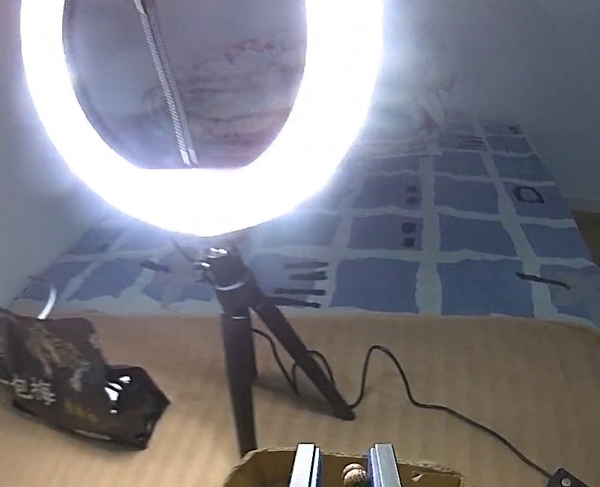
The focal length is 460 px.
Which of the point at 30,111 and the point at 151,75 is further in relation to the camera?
the point at 30,111

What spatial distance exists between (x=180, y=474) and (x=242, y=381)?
12.4cm

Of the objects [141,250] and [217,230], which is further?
[141,250]

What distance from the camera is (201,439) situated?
40.1 centimetres

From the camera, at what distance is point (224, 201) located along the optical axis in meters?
0.277

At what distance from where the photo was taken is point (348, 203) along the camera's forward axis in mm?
855

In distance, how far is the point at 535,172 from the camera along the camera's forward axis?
3.076 feet

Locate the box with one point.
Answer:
(271,466)

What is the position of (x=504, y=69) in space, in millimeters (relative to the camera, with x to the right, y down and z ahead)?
(628, -593, 1296)

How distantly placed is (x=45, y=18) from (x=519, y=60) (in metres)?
1.393

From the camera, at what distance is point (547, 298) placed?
52.9cm

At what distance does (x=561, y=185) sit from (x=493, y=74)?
46.5 centimetres

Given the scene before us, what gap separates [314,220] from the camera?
0.807 meters

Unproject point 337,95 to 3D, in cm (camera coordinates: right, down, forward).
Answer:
(1.6, -7.1, 20.9)

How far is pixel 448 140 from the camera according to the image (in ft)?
3.773

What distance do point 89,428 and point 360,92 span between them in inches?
15.65

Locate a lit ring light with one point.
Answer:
(203, 50)

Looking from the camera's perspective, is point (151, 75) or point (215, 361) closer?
point (151, 75)

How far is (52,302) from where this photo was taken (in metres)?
0.702
